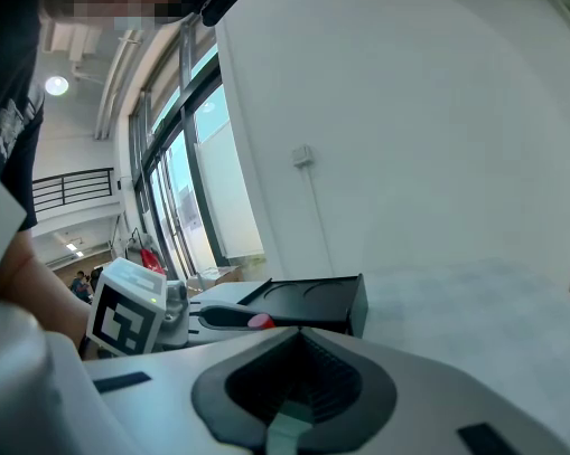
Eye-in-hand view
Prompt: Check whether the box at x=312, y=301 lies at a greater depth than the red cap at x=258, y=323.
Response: yes

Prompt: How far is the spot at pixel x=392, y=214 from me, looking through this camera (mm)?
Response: 586

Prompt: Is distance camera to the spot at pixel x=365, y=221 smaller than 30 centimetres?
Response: no

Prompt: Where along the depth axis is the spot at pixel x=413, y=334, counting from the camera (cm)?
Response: 18

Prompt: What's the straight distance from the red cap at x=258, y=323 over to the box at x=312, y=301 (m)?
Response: 0.13

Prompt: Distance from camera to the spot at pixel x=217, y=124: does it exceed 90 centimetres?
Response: yes

